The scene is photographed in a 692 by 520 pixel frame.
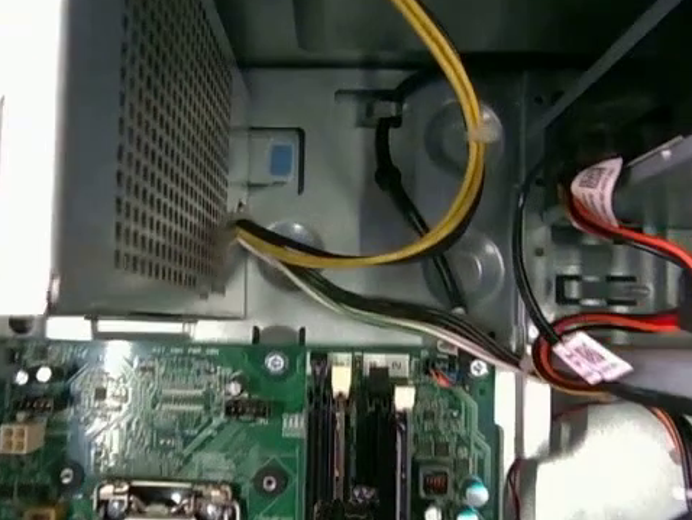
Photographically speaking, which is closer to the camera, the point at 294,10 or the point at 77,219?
the point at 77,219

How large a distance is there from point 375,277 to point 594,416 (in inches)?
3.88

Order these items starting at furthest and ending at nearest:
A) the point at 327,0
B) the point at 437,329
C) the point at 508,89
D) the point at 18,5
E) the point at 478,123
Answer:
1. the point at 508,89
2. the point at 437,329
3. the point at 327,0
4. the point at 478,123
5. the point at 18,5

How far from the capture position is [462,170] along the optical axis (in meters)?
0.23

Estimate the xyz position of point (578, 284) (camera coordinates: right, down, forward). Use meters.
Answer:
(0.085, 0.009, 0.215)

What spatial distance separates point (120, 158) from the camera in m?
0.09

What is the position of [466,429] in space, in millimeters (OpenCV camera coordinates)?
(43, 61, 205)

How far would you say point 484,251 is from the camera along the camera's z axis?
222mm

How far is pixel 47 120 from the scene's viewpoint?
0.07 m

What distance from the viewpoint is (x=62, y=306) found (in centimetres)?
6.9

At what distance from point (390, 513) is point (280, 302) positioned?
8.5cm

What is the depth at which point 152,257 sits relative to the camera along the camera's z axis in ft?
0.35

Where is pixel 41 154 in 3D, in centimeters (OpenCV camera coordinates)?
(-3.7, -1.3, 6.8)

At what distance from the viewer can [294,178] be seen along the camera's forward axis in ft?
0.74

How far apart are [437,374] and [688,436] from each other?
77 millimetres

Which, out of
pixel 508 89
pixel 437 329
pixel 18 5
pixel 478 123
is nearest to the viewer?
pixel 18 5

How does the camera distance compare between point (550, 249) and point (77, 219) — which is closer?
point (77, 219)

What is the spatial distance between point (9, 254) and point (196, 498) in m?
0.16

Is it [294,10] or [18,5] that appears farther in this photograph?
[294,10]

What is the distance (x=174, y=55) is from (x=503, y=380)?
0.16m

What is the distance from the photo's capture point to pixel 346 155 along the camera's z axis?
22.6 cm

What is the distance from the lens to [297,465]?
7.96 inches

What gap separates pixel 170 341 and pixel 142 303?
11.3 cm
